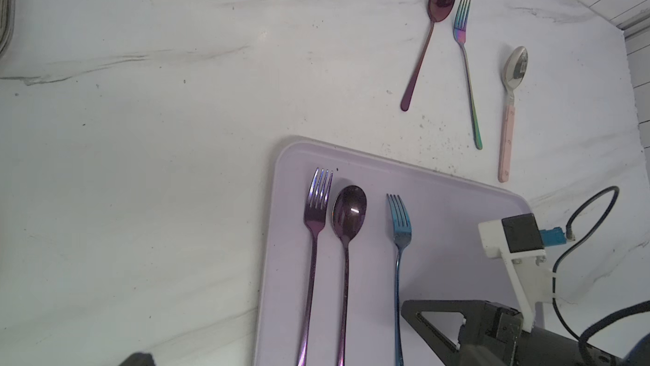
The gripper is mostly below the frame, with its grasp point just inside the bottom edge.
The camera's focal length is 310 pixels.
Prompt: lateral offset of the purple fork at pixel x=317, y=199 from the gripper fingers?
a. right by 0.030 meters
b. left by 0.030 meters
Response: a

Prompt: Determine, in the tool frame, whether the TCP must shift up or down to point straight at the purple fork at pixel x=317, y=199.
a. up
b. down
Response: b

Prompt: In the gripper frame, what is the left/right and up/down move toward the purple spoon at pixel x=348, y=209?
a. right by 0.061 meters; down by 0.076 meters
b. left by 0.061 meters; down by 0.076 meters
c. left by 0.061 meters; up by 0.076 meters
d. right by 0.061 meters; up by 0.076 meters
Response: a

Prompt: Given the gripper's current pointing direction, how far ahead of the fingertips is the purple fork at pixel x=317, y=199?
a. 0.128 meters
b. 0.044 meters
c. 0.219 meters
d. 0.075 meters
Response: c

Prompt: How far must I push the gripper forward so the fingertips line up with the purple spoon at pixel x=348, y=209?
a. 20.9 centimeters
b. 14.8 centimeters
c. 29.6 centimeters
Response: a

